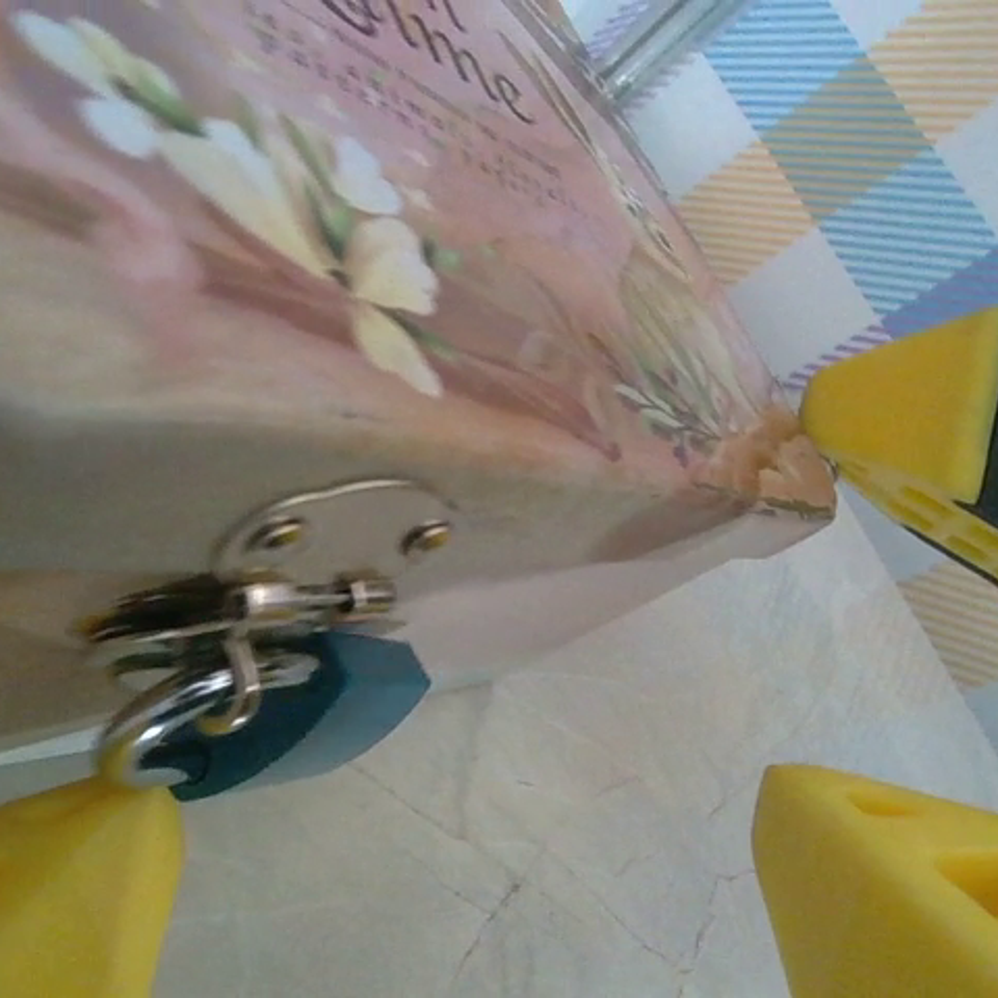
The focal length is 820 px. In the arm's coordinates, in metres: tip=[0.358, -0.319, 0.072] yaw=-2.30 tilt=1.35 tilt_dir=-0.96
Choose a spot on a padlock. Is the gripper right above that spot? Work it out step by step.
Padlock: at (298, 718)
Where the gripper would land: (219, 922)
Offset right in the picture ≈ -0.025 m (measured parallel to the ground, though from here the point appears right of the landing spot)
Offset up in the picture ≈ 0.002 m
Picture right, in the arm's axes = (cos(yaw), sin(yaw)) = (cos(-2.30), sin(-2.30)) = (-0.666, -0.746)
Picture up, in the arm's axes = (-sin(yaw), cos(yaw)) = (0.746, -0.666)
Move = offset right * picture right + offset up * picture up = -0.025 * (-0.666, -0.746) + 0.002 * (0.746, -0.666) = (0.018, 0.017) m
Target = tip + move = (0.358, -0.319) + (0.018, 0.017) = (0.376, -0.302) m
Length of the move = sqrt(0.018^2 + 0.017^2) = 0.025 m
Lined up (within 0.02 m)? 0.025 >= 0.02, so no
